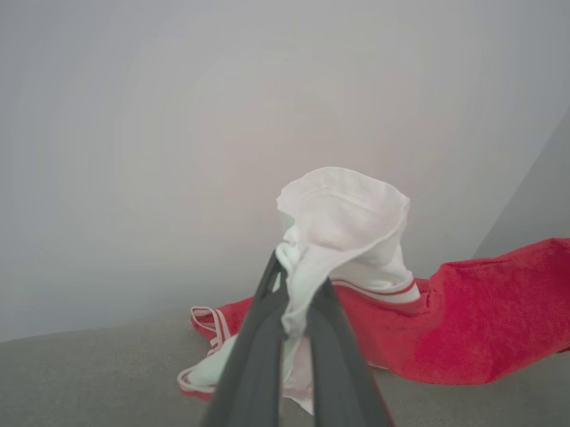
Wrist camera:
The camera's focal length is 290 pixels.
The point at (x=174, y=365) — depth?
29.0 cm.

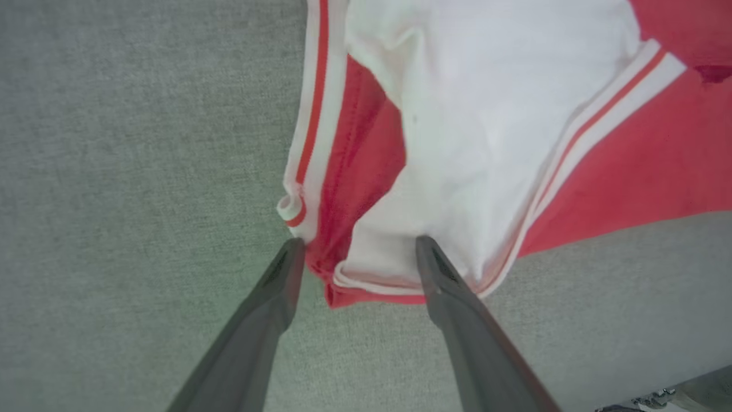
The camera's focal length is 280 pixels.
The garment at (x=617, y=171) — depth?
11.4 cm.

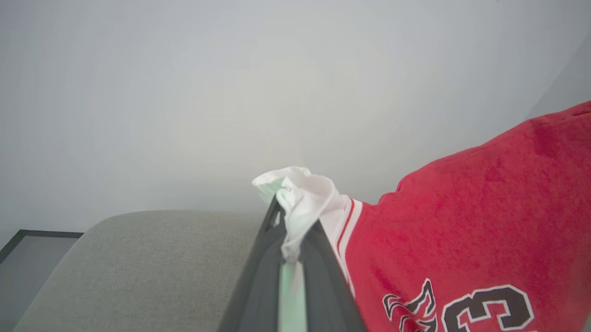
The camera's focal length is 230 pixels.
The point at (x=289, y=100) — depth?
45.6 cm.

